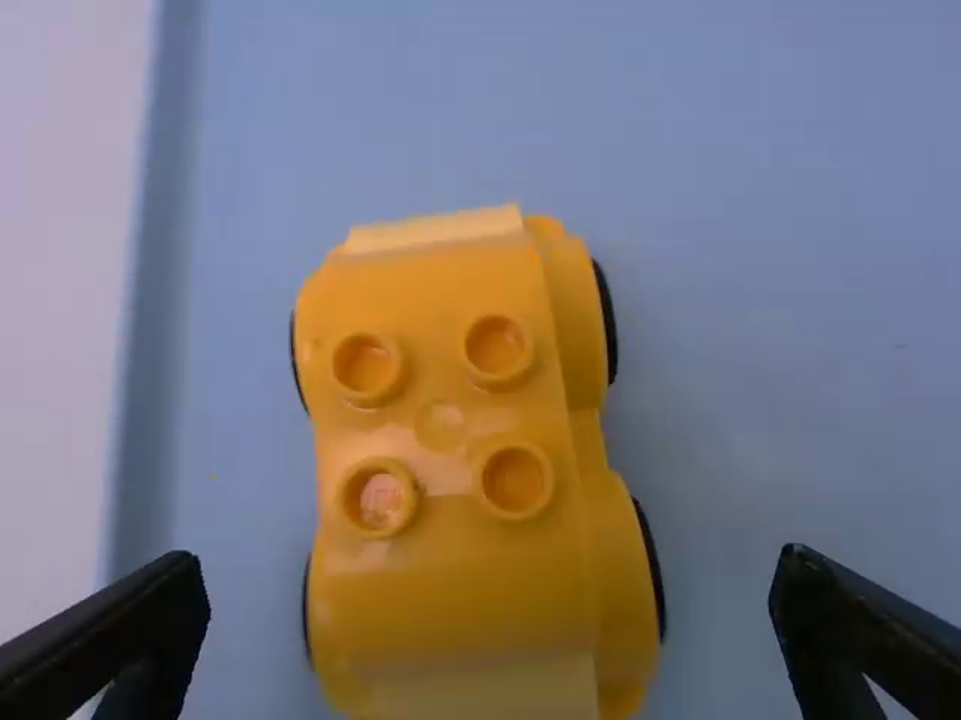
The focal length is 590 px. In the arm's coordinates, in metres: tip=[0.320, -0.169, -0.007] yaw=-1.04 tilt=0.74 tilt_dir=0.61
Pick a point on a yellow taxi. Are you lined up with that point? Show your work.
Yellow taxi: pixel (443, 576)
Going straight down, the gripper lands at: (486, 582)
Gap right in the image: about -0.004 m
Gap up in the image: about 0.003 m
Image right, in the arm's axes = (cos(yaw), sin(yaw)) = (cos(-1.04), sin(-1.04)) = (0.506, -0.862)
Image up, in the arm's axes = (-sin(yaw), cos(yaw)) = (0.862, 0.506)
Move = gap right * image right + gap up * image up = -0.004 * (0.506, -0.862) + 0.003 * (0.862, 0.506) = (0.001, 0.005) m
Target = tip + move = (0.320, -0.169) + (0.001, 0.005) = (0.321, -0.164) m
Length of the move = sqrt(0.001^2 + 0.005^2) = 0.005 m
Lined up (within 0.02 m)? 0.005 < 0.02, so yes
